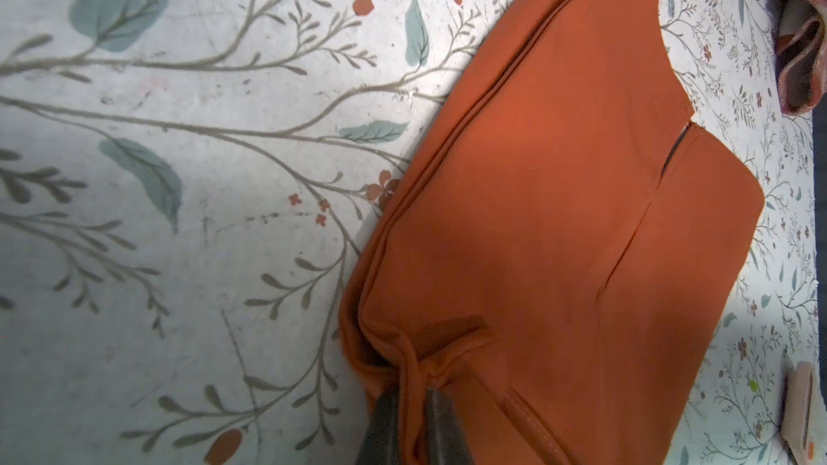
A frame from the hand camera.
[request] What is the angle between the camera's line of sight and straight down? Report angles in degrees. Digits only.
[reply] 29
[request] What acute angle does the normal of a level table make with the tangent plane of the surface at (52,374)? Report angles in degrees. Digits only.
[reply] 90
